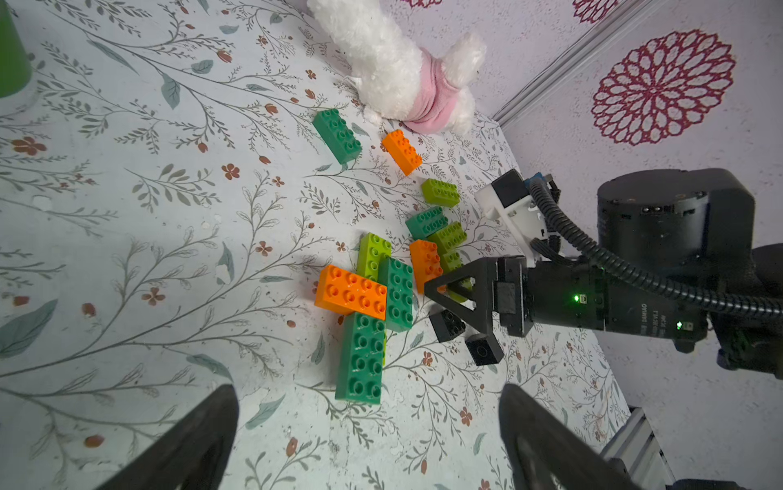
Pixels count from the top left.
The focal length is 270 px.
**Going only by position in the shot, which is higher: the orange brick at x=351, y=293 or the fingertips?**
the orange brick at x=351, y=293

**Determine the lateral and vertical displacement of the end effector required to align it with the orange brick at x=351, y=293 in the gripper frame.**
left: 1.9 cm, then down: 5.8 cm

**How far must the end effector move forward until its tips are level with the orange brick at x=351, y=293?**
approx. 13.4 cm

